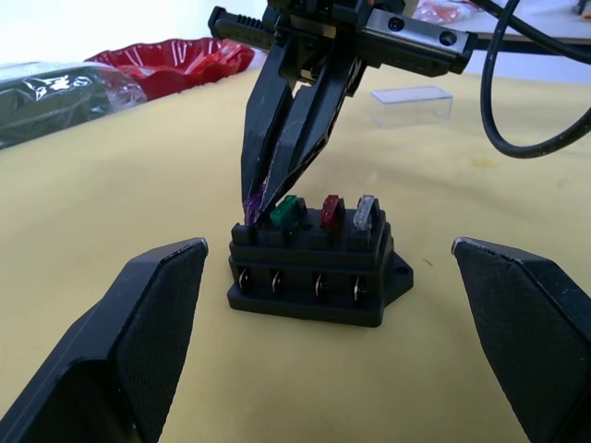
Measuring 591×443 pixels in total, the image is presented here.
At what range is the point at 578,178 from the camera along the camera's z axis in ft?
0.769

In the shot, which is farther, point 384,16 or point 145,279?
point 384,16

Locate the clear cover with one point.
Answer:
[414, 103]

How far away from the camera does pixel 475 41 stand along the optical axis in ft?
0.455

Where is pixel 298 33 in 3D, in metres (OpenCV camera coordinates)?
(0.002, -0.079, 0.156)

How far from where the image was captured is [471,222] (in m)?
0.200

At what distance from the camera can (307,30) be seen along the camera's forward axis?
0.510ft

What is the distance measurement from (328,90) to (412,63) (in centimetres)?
3.6

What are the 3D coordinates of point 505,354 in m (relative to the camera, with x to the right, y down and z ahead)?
(0.045, 0.029, 0.078)

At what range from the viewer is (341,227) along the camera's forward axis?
0.155 meters

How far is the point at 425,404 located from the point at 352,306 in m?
0.043

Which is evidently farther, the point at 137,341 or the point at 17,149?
the point at 17,149

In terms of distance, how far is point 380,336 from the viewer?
0.144m

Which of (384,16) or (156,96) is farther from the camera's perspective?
(156,96)

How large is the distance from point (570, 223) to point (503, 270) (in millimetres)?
154

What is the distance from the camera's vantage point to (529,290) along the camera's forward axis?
2.77 inches

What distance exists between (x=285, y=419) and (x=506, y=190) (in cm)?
19.4

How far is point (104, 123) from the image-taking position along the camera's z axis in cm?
40.9
